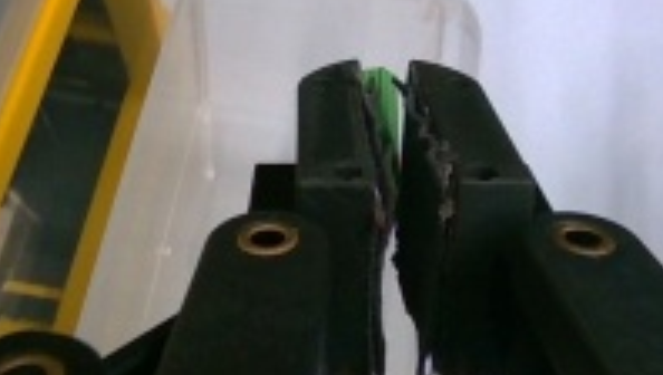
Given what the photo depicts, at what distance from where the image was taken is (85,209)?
0.839 feet

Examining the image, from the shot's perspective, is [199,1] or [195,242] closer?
[199,1]

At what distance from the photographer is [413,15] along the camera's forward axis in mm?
196

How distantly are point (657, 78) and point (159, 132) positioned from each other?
0.722ft

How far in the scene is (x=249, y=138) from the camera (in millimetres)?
276

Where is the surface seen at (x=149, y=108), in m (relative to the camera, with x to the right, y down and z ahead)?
(-0.045, -0.019, 0.176)

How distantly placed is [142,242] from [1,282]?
90mm

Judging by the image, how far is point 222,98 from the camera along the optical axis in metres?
0.26

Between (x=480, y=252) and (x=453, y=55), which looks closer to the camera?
(x=480, y=252)

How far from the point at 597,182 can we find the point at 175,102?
17.0 centimetres

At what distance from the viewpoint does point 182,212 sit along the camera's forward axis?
26.6 cm

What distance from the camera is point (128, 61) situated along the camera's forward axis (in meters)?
0.24

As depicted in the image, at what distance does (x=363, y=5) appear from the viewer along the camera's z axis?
195mm

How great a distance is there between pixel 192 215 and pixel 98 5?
0.268 feet

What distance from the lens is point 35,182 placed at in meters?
0.25

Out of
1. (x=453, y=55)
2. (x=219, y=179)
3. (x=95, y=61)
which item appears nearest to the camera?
(x=453, y=55)

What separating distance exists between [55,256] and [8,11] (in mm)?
126

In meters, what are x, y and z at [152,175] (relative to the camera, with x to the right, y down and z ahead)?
(-0.047, -0.003, 0.191)

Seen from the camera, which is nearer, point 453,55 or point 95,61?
point 453,55

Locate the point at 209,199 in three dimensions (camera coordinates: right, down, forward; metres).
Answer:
(-0.045, 0.004, 0.269)

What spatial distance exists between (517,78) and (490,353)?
235 mm

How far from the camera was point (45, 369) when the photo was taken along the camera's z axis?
6.0 centimetres

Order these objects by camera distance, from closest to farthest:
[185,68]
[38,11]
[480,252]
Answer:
[480,252]
[38,11]
[185,68]
